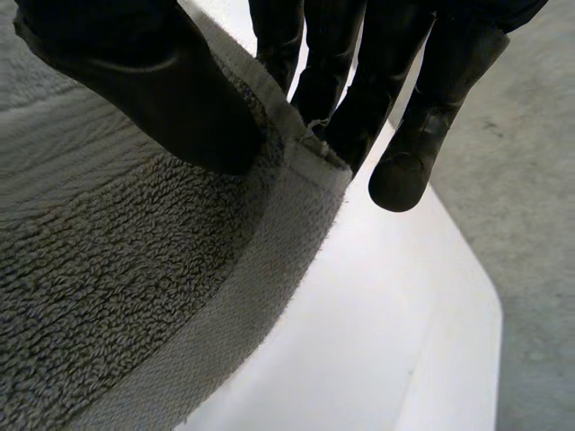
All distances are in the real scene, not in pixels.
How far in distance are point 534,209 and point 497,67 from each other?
19.1cm

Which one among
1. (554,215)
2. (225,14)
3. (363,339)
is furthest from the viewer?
(554,215)

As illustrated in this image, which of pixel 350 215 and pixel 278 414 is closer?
pixel 278 414

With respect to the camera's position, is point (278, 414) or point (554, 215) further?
point (554, 215)

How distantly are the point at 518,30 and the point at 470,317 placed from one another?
0.340 metres

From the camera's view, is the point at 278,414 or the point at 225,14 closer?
the point at 278,414

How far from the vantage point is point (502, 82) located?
434 millimetres

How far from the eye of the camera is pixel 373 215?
349mm

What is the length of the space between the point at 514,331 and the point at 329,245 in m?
0.437

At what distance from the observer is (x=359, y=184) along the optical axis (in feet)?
1.176

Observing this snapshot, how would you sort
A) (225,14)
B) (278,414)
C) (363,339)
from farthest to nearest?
(225,14) → (363,339) → (278,414)

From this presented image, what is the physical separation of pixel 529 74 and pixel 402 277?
11.88 inches

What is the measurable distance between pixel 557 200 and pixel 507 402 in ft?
1.174

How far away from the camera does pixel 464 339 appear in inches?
14.74

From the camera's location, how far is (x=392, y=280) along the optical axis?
1.053 ft

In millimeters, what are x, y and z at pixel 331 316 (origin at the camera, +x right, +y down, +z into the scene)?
(32, 72, 245)

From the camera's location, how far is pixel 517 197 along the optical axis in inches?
18.51

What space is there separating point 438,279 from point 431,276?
1.6 centimetres

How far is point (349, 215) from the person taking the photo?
0.318 metres

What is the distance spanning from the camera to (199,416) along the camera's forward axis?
15.9 centimetres

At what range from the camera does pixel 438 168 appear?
0.510 meters

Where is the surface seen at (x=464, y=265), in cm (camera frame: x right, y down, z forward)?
(24.0, 7.1, 47.1)

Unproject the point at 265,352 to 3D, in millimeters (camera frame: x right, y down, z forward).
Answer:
(-11, 78, 197)
